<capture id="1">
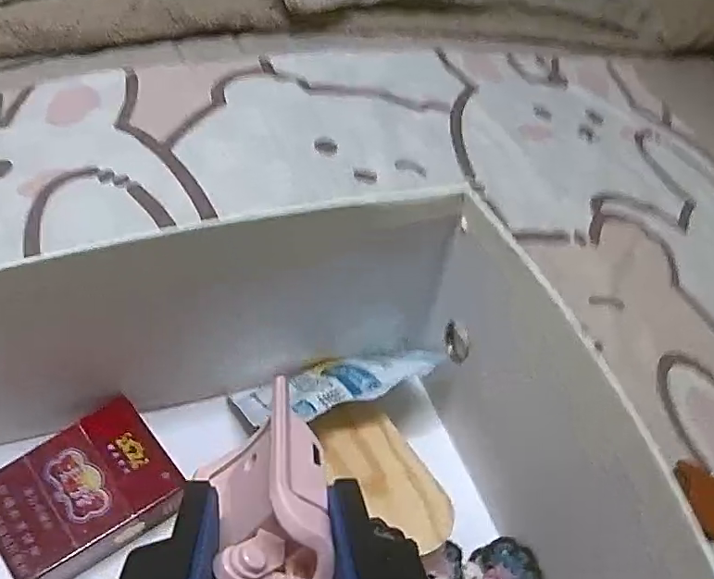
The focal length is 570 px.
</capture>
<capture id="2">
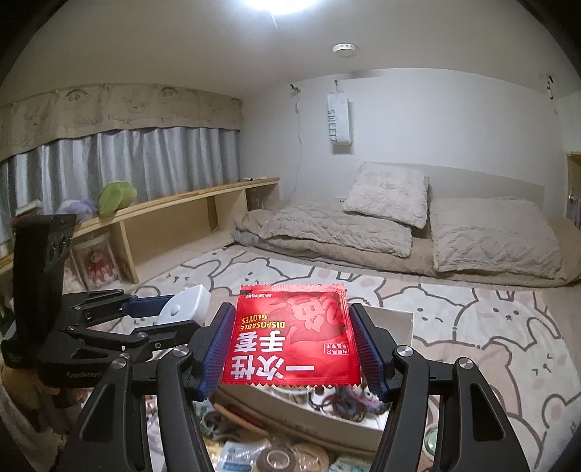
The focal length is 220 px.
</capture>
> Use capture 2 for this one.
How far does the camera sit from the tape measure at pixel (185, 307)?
Approximately 166mm.
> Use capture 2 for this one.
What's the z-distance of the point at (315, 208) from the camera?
Close to 1056mm.
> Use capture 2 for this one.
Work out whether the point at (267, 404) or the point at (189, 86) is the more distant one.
Farther: the point at (189, 86)
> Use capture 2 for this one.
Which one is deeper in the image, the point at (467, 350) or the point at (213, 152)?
The point at (213, 152), by depth.
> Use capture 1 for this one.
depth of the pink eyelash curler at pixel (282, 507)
I'd estimate 100mm.
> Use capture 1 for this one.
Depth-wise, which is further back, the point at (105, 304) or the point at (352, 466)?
The point at (352, 466) is further away.
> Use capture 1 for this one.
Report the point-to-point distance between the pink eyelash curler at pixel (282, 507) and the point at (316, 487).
The distance is about 10mm.
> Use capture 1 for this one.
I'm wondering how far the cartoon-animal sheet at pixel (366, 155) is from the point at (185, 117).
About 150mm, straight-line.
